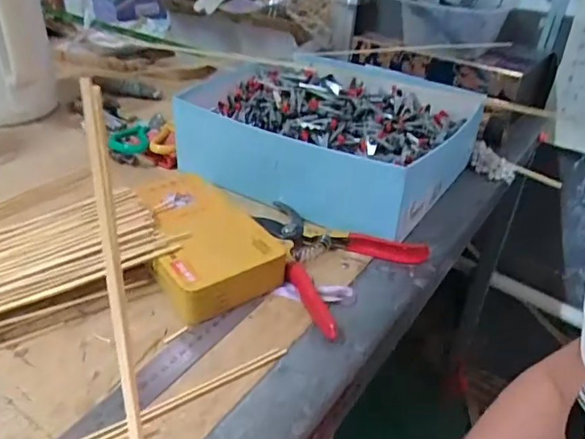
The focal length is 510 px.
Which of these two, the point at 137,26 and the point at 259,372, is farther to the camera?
the point at 137,26

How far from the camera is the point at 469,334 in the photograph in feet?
3.499

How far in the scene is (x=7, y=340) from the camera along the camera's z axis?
16.03 inches

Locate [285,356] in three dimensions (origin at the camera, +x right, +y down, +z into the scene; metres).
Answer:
(-0.006, 0.110, 0.410)

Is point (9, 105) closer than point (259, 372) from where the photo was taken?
No

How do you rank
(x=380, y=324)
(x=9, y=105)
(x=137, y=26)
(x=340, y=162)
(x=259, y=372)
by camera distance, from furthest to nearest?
(x=137, y=26) → (x=9, y=105) → (x=340, y=162) → (x=380, y=324) → (x=259, y=372)

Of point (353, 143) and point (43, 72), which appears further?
point (43, 72)

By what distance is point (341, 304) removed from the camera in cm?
46.4

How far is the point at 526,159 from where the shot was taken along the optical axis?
78.6 centimetres

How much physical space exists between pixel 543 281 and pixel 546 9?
0.535 m

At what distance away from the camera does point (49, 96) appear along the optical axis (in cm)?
78.4

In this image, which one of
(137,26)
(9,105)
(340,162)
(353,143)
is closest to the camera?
(340,162)

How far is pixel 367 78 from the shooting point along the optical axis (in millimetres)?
750

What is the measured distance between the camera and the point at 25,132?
0.710 m

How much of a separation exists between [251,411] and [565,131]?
31.33 inches

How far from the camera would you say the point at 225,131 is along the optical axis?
1.780 feet

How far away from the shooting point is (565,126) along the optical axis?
0.895 m

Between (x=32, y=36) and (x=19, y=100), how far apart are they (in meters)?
0.095

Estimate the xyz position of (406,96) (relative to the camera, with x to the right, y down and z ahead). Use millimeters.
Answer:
(159, -172, 713)

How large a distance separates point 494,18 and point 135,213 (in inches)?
25.73

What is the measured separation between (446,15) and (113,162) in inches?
22.18

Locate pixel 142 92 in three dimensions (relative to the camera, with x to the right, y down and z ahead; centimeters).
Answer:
(-25.0, -21.1, 84.1)

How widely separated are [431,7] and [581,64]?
0.291 m
